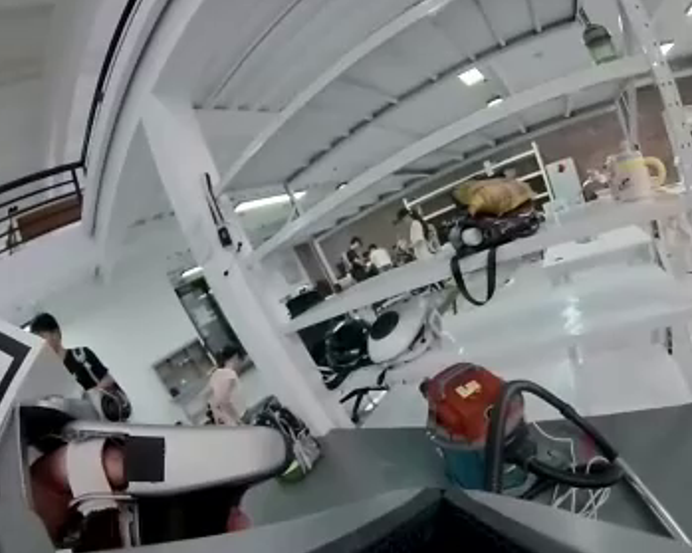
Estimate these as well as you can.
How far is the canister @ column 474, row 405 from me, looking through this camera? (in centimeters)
68.9 centimeters, roughly.
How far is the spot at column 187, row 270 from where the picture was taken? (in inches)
Its depth is about 202.1 inches.
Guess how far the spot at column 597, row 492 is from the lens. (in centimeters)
49.8 centimeters or so.
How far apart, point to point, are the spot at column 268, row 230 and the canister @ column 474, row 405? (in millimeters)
I'd say 4753 millimeters.
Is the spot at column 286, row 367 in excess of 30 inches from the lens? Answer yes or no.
yes
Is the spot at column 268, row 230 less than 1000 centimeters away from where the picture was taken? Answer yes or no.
yes
